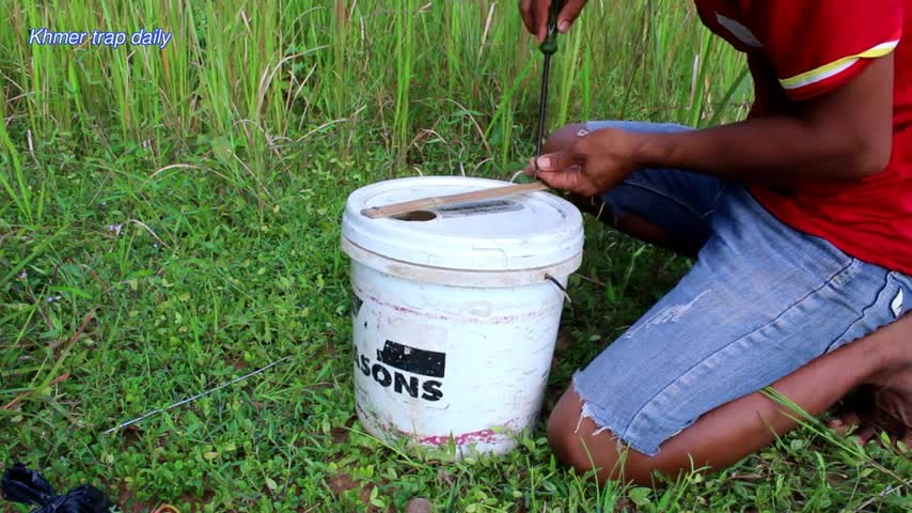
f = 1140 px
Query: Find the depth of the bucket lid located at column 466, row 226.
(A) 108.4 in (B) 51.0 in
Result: B
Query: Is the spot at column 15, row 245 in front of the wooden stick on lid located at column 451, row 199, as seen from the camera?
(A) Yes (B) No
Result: B
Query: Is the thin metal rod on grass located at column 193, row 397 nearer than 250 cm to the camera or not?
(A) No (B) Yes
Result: B
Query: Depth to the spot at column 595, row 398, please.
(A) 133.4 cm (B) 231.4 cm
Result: A
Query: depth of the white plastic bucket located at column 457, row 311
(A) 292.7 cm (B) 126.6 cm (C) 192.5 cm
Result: B
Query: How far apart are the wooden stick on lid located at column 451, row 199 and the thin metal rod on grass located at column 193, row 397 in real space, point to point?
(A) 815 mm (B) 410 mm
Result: B
